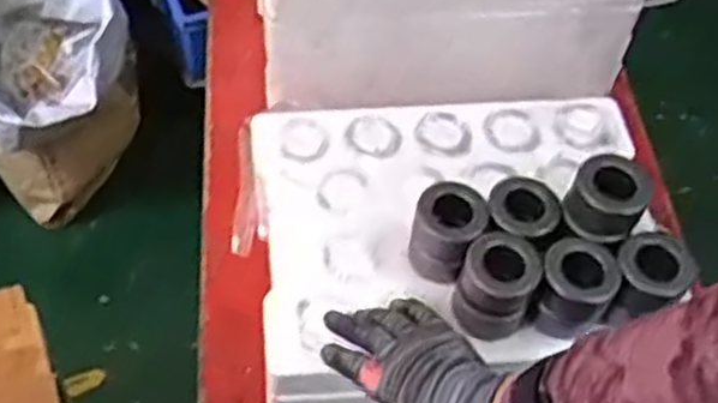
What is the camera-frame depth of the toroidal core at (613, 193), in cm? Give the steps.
Opposite edges: (562, 201), (650, 201)
Real size across the view ≈ 7.5 cm
Apparent size = 650 - 562 = 88 px
Focal length ≈ 910 px
Depth = focal length * real size / apparent size = 910 * 7.5 / 88 = 77.6 cm
